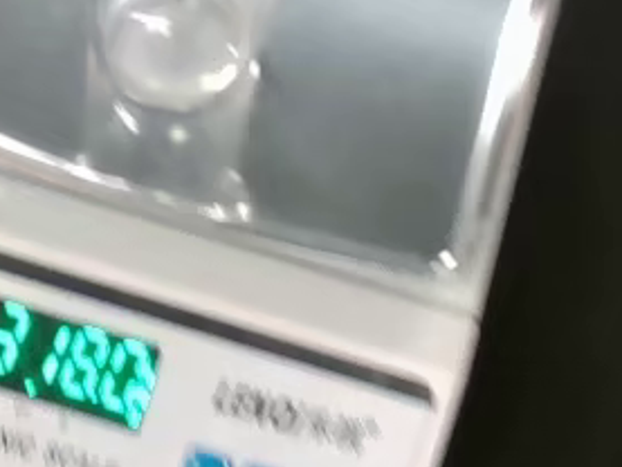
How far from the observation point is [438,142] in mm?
393

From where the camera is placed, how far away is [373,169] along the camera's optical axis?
15.26 inches

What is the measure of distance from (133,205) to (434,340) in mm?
92

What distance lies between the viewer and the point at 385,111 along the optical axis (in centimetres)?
39.6

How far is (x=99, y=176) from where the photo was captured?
37.4cm

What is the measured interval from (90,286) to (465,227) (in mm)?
105

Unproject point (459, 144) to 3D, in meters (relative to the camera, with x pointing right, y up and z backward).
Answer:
(0.042, 0.025, -0.393)

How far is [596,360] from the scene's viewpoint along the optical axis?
45.0cm

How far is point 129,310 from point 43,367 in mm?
29

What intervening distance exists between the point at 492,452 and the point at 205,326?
0.107 meters

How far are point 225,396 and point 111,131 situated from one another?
8.1 cm

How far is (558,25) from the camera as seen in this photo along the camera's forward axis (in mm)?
503

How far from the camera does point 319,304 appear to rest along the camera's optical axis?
38.6 centimetres

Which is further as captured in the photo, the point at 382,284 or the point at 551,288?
the point at 551,288

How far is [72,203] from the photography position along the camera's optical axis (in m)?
0.385

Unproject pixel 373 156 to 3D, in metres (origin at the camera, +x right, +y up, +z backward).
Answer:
(0.018, 0.022, -0.389)

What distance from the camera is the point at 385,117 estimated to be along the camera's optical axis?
1.295ft

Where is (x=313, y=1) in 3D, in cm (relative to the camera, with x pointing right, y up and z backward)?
(0.1, 7.0, -40.7)

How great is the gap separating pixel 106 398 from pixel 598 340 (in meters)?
0.165

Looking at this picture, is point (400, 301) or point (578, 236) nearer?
point (400, 301)
